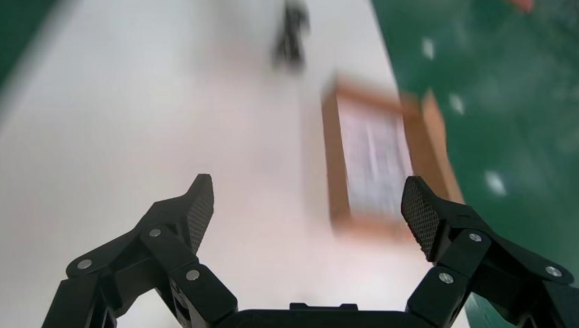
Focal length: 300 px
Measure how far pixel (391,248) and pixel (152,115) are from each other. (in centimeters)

35.4 centimeters.

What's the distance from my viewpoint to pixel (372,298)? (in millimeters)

351 millimeters.

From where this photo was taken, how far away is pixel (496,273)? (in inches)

3.7 inches.

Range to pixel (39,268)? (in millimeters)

277 millimeters.

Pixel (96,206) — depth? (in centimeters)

31.6 centimeters.

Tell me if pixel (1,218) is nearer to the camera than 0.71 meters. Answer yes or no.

Yes.

